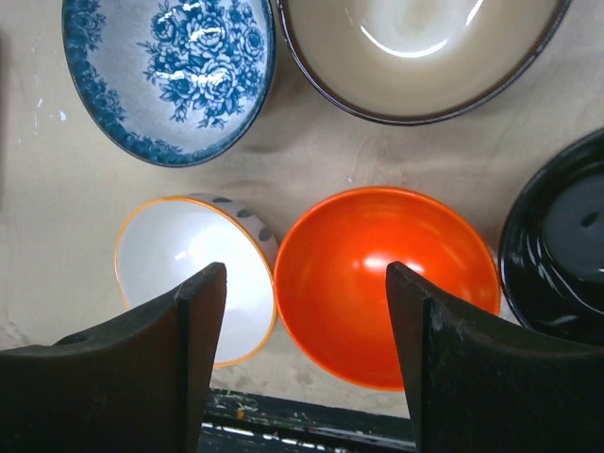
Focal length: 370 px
1. Given the spot at pixel column 478, row 276 and the spot at pixel column 428, row 363, return the one closer to the camera.
(A) the spot at pixel column 428, row 363
(B) the spot at pixel column 478, row 276
(A) the spot at pixel column 428, row 363
2. For this image, determine the depth of the spot at pixel column 119, row 325.
(A) 9 cm
(B) 39 cm
(C) 18 cm
(D) 4 cm
(A) 9 cm
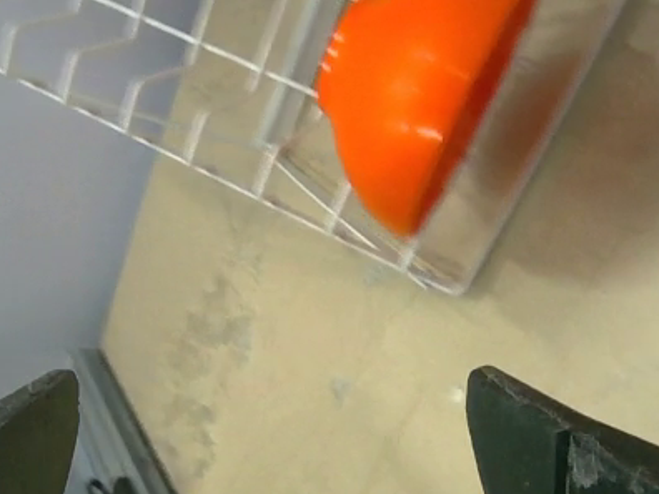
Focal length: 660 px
3. Given the spot at pixel column 167, row 142 and the spot at pixel column 624, row 311, return the one closer to the camera.
(A) the spot at pixel column 624, row 311
(B) the spot at pixel column 167, row 142
(A) the spot at pixel column 624, row 311
4. For this image, determine the depth of the spot at pixel column 67, row 178.
(A) 136 cm
(B) 91 cm
(C) 41 cm
(D) 61 cm
(D) 61 cm
